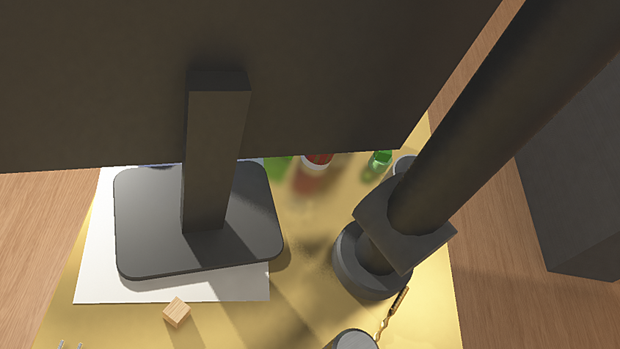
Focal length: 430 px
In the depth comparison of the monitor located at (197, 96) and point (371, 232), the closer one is the monitor located at (197, 96).
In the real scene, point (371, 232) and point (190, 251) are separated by 241 mm, point to point.
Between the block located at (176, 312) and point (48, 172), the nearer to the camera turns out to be the block located at (176, 312).
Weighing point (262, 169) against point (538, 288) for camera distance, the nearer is point (262, 169).
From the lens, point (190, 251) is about 575 mm away.
